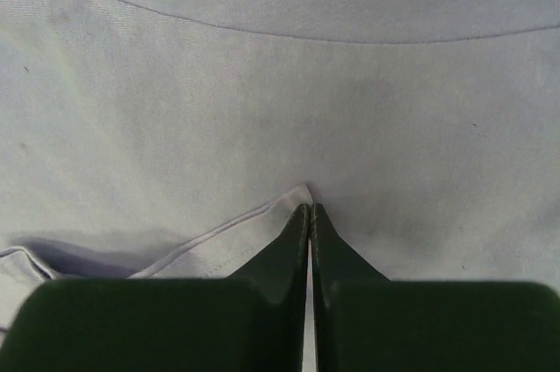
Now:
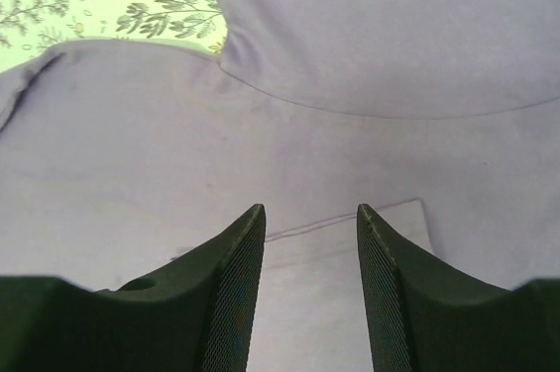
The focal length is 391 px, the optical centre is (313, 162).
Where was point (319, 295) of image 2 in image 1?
hidden
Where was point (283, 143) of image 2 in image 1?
[128, 80]
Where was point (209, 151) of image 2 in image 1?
[6, 91]
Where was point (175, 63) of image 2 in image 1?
out of view
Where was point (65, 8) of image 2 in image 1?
out of view
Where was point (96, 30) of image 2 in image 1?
out of view
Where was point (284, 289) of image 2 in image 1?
hidden
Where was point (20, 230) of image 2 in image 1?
out of view
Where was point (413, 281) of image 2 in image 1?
on the gripper
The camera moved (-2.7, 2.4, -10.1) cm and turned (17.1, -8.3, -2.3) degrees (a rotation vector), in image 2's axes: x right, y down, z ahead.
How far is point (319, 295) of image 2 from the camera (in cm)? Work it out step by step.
Same point in image 1: hidden, so can't triangulate
Estimated depth ≈ 26.4 cm
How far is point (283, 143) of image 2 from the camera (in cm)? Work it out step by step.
Same point in image 1: (128, 80)
Lens distortion: small
With the camera's turn undone = (128, 80) rotated by (-17.1, 8.3, 2.3) degrees = (197, 194)
Shift in x = 197 - 283 = -86 px
Pixels from centre = 197 - 313 = -116 px
Depth = (focal length · move right - pixels from centre · move ahead) / shift = (391 · (-2.7) - (-116) · (-10.1)) / (-86) = (-1055.7 - 1171.6) / (-86) = -2227.3 / (-86) = 25.9 cm
